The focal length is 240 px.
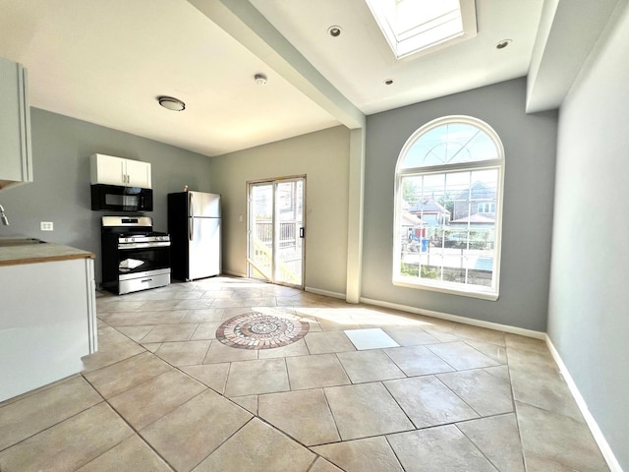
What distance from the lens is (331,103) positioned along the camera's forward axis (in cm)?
275

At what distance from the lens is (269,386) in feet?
5.72

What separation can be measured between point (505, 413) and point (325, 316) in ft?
6.30

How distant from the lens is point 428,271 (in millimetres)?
3232

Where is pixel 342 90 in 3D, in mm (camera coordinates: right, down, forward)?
(334, -1728, 2865)

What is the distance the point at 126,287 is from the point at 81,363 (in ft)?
7.12

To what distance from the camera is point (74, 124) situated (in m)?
3.67

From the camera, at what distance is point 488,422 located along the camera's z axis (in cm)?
146

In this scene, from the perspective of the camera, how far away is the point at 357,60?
7.58 ft

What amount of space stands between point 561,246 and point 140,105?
16.5 feet

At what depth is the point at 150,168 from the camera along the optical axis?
4.41m

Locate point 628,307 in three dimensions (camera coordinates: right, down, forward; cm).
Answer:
(157, 36, 120)

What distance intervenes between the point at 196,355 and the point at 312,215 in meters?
2.67

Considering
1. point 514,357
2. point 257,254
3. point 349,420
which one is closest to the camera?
point 349,420

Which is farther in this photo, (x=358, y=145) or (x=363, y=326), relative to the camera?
(x=358, y=145)

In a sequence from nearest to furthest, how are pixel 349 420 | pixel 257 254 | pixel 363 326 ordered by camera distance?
pixel 349 420 → pixel 363 326 → pixel 257 254

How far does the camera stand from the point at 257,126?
3867mm

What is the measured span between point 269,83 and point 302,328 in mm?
2776

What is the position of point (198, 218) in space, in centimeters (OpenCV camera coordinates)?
(-229, -34, 471)

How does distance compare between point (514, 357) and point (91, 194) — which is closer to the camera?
point (514, 357)

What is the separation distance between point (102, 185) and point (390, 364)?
185 inches

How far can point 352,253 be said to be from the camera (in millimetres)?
3623

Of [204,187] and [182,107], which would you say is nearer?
[182,107]
